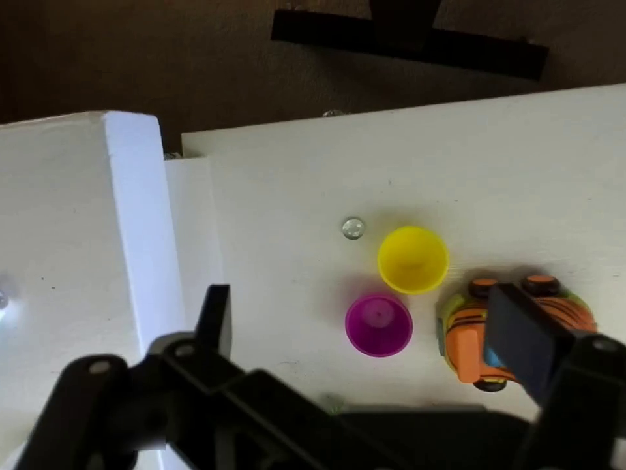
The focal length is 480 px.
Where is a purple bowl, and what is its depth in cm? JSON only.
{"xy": [377, 320], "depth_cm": 46.5}
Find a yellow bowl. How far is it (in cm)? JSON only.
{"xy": [412, 258], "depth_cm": 44.2}
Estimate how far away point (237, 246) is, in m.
0.486
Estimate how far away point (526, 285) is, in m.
0.413
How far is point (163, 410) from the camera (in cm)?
11.3
